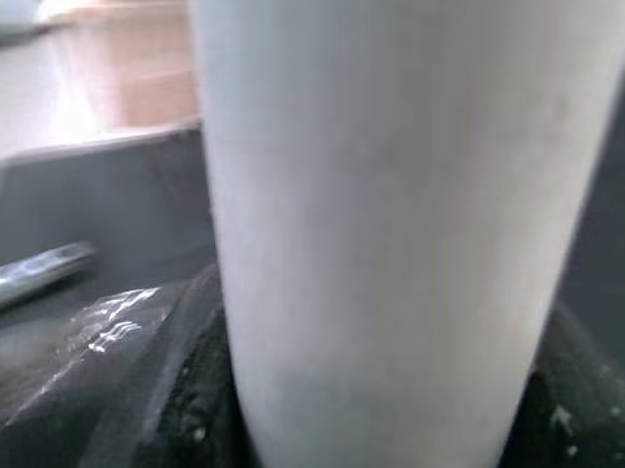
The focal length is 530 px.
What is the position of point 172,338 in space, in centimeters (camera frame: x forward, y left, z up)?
(6.5, 1.7, -1.3)

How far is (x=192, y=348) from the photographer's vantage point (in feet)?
0.209

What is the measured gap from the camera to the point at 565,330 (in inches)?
2.53

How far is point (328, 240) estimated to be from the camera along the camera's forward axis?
2.06 inches

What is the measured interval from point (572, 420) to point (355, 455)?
23 millimetres

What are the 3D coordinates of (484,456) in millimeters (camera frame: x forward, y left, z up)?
(62, -20, -26)

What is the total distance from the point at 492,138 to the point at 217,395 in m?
0.040

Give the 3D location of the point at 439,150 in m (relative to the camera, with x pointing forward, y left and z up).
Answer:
(0.052, -0.013, 0.008)

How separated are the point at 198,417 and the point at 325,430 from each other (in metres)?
0.014

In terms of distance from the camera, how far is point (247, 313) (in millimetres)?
57

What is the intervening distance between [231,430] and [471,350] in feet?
0.096

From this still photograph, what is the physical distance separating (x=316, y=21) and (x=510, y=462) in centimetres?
5.5

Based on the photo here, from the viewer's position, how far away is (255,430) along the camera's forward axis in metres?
0.064

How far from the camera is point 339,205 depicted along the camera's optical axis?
53 millimetres

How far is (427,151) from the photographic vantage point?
5.3cm

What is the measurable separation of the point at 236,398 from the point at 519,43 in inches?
1.96

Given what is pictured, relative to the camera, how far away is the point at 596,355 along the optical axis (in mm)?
62

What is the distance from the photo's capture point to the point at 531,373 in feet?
0.201
